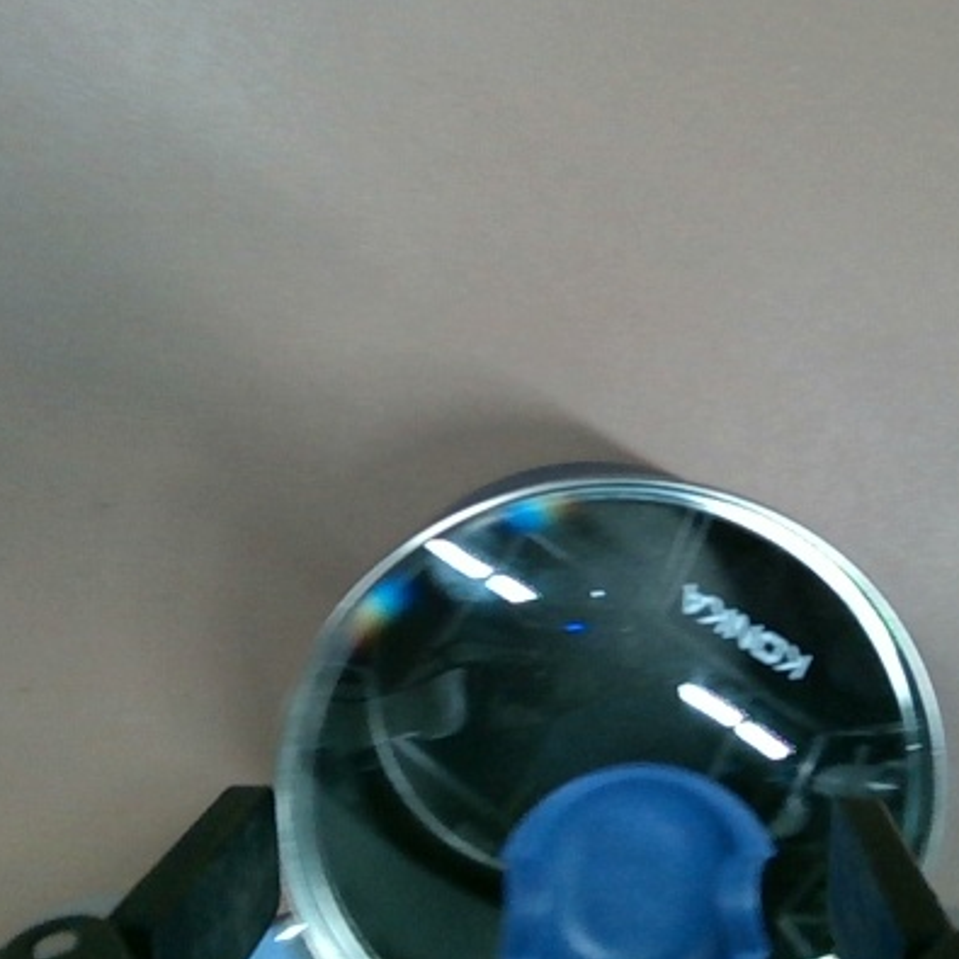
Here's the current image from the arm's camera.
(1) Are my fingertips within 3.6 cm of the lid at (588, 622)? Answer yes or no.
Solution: no
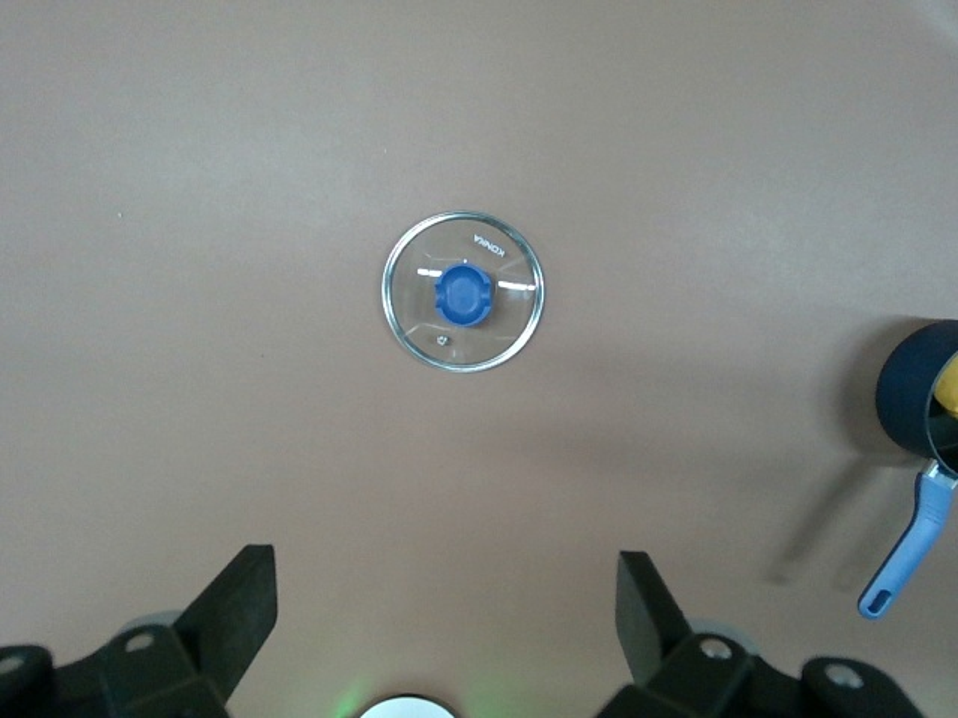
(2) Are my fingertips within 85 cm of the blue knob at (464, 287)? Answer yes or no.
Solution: yes
